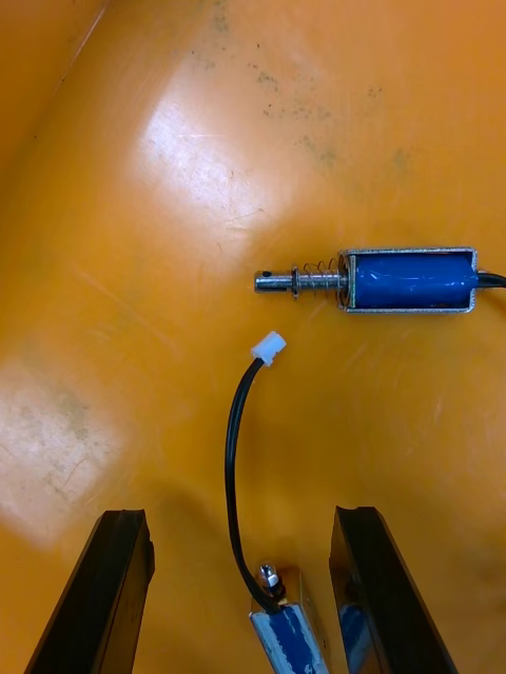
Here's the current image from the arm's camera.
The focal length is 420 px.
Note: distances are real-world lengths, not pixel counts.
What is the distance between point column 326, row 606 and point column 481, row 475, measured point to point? about 6.2 cm
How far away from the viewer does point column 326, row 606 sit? about 12.7 cm
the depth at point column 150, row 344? about 11.7 cm
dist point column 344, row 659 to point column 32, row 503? about 11.0 cm
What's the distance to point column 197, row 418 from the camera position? about 12.0 cm
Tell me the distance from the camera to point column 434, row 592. about 12.3 cm
